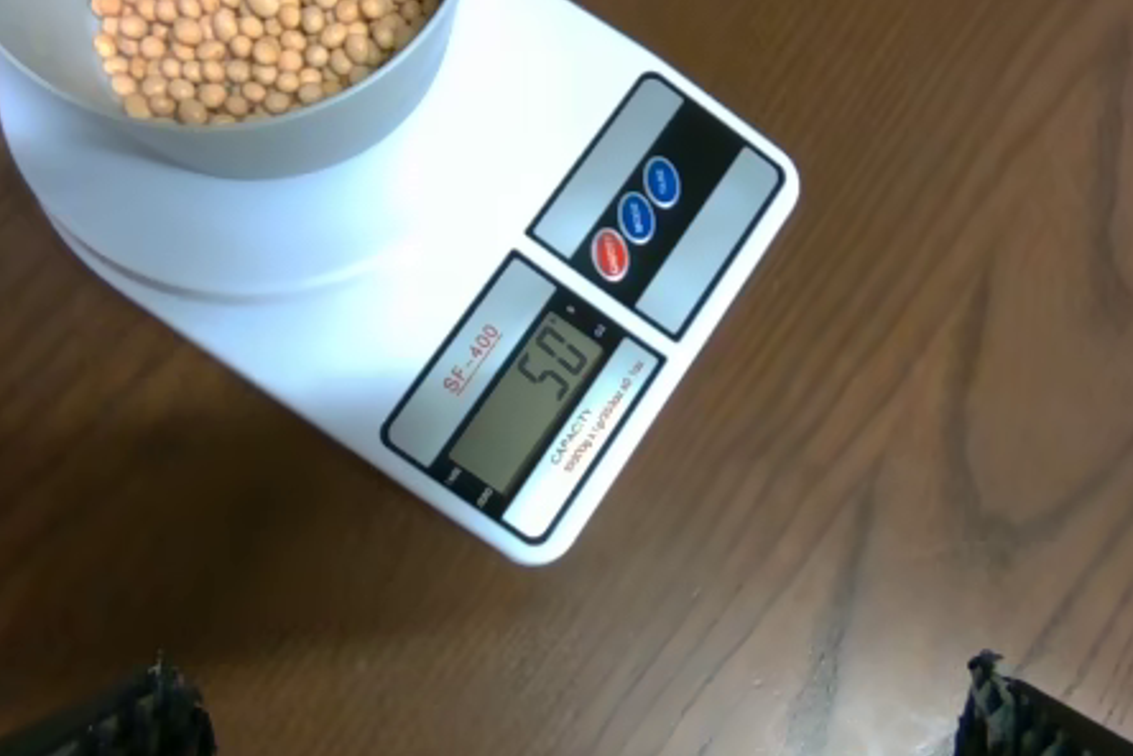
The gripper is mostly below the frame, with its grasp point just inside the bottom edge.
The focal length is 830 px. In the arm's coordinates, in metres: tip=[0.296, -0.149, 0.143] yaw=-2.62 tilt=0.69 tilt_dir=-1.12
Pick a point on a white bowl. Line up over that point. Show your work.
White bowl: pixel (34, 19)
Where the gripper would land: (553, 664)
Offset right in the picture ≈ -0.125 m
Offset up in the picture ≈ 0.144 m
Picture right, in the arm's axes = (cos(yaw), sin(yaw)) = (cos(-2.62), sin(-2.62)) = (-0.867, -0.498)
Picture up, in the arm's axes = (-sin(yaw), cos(yaw)) = (0.498, -0.867)
Move = offset right · picture right + offset up · picture up = -0.125 · (-0.867, -0.498) + 0.144 · (0.498, -0.867) = (0.180, -0.063) m
Goal = tip + move = (0.296, -0.149) + (0.180, -0.063) = (0.476, -0.212) m
Length of the move = √(0.180² + (-0.063)²) = 0.191 m
Lined up before the move (within 0.02 m)? 0.191 ≥ 0.02, so no
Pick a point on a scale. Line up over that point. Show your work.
Scale: pixel (465, 289)
Where the gripper would land: (553, 664)
Offset right in the picture ≈ -0.028 m
Offset up in the picture ≈ 0.104 m
Picture right, in the arm's axes = (cos(yaw), sin(yaw)) = (cos(-2.62), sin(-2.62)) = (-0.867, -0.498)
Picture up, in the arm's axes = (-sin(yaw), cos(yaw)) = (0.498, -0.867)
Move = offset right · picture right + offset up · picture up = -0.028 · (-0.867, -0.498) + 0.104 · (0.498, -0.867) = (0.076, -0.076) m
Goal = tip + move = (0.296, -0.149) + (0.076, -0.076) = (0.372, -0.225) m
Length of the move = √(0.076² + (-0.076)²) = 0.107 m
Lined up before the move (within 0.02 m)? 0.107 ≥ 0.02, so no
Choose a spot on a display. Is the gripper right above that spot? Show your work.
Display: pixel (544, 379)
Where the gripper would land: (553, 664)
Offset right in the picture ≈ -0.004 m
Offset up in the picture ≈ 0.079 m
Picture right, in the arm's axes = (cos(yaw), sin(yaw)) = (cos(-2.62), sin(-2.62)) = (-0.867, -0.498)
Picture up, in the arm's axes = (-sin(yaw), cos(yaw)) = (0.498, -0.867)
Move = offset right · picture right + offset up · picture up = -0.004 · (-0.867, -0.498) + 0.079 · (0.498, -0.867) = (0.043, -0.067) m
Goal = tip + move = (0.296, -0.149) + (0.043, -0.067) = (0.339, -0.216) m
Length of the move = √(0.043² + (-0.067)²) = 0.080 m
Lined up (within 0.02 m)? 0.080 ≥ 0.02, so no
